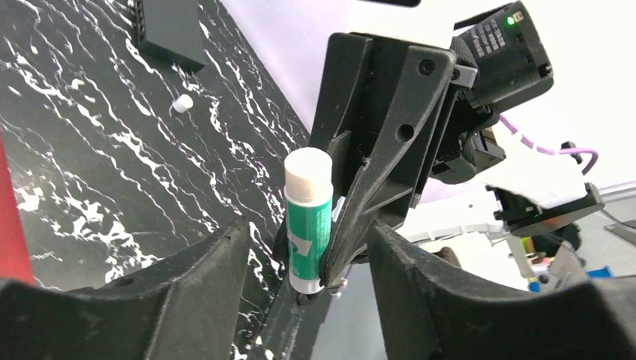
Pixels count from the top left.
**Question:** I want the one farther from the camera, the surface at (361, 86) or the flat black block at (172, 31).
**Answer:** the flat black block at (172, 31)

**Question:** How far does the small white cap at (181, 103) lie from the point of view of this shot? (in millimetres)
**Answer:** 475 millimetres

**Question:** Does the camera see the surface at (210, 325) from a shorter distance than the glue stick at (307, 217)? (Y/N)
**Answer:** Y

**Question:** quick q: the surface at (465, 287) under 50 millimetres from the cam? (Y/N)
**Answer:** N

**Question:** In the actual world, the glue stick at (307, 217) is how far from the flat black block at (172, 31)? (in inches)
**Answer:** 19.2 inches

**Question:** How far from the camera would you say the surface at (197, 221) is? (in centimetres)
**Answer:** 45.2 centimetres

